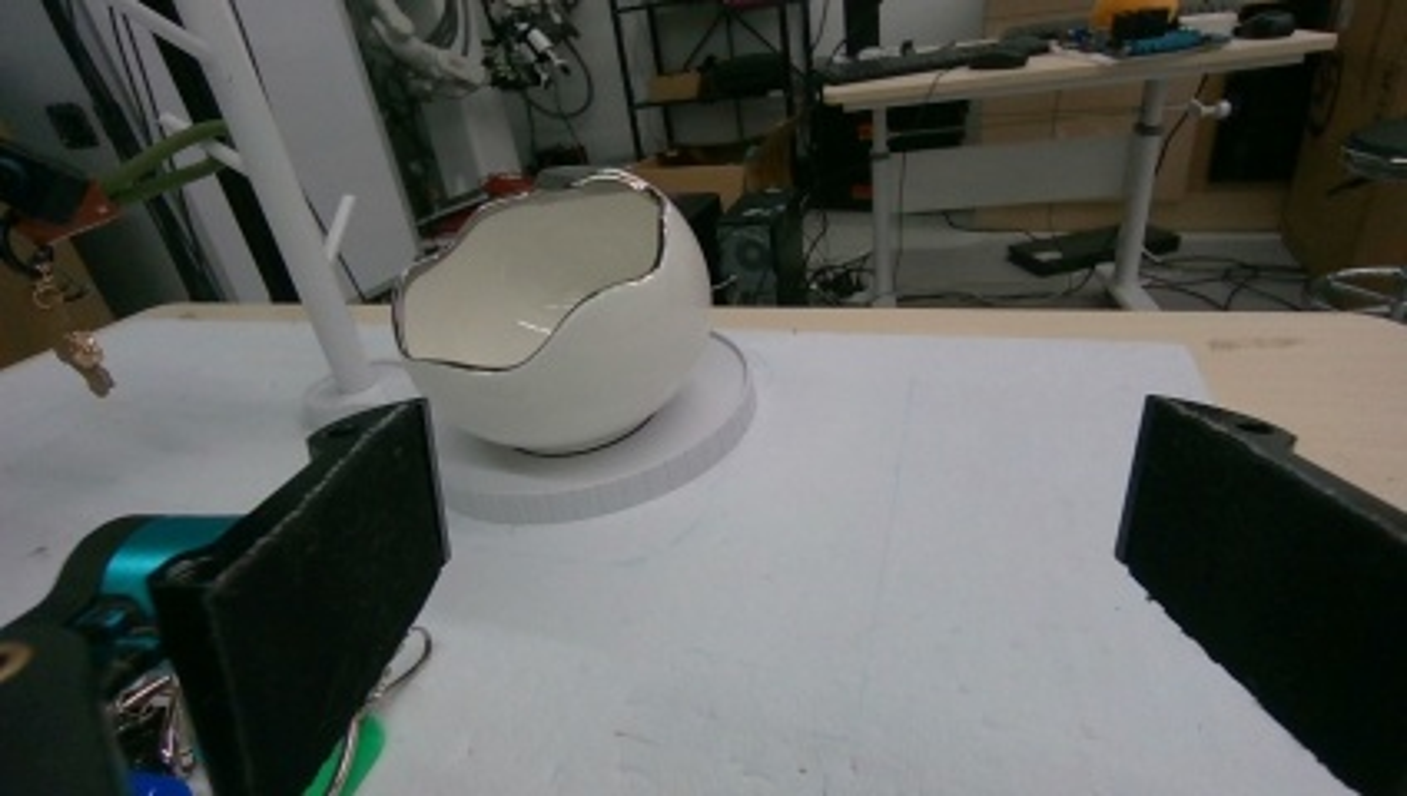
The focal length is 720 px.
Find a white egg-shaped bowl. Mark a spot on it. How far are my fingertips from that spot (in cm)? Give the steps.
Where the fingertips would meet: pixel (760, 439), depth ≈ 11.2 cm
White egg-shaped bowl: pixel (539, 306), depth ≈ 35.9 cm
Ahead = object depth - fingertip depth = 35.9 - 11.2 = 24.7 cm
Right of the fingertips ≈ -9.0 cm
Down from the fingertips ≈ -5.2 cm
Total distance = sqrt(ahead^2 + right^2 + down^2) = sqrt(24.7^2 + (-9.0)^2 + (-5.2)^2) = 26.8 cm
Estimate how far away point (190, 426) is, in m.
0.42
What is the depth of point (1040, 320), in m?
0.41
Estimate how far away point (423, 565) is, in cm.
8.5
